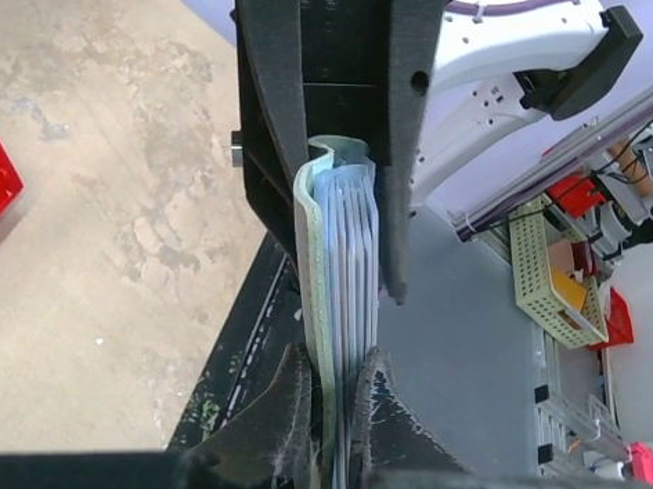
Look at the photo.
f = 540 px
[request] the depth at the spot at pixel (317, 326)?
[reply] I'd estimate 12.8cm.
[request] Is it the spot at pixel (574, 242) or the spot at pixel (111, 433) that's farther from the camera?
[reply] The spot at pixel (574, 242) is more distant.
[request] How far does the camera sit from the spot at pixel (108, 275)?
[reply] 53.3cm or so.
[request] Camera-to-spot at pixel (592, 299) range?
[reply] 103.3cm, roughly.
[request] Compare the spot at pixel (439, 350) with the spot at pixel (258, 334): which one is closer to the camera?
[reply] The closer one is the spot at pixel (258, 334).
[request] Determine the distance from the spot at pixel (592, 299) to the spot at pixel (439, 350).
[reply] It's about 44.6cm.
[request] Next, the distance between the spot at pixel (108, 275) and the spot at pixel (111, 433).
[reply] Roughly 15.0cm.
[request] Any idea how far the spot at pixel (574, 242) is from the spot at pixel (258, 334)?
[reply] It comes to 80.3cm.
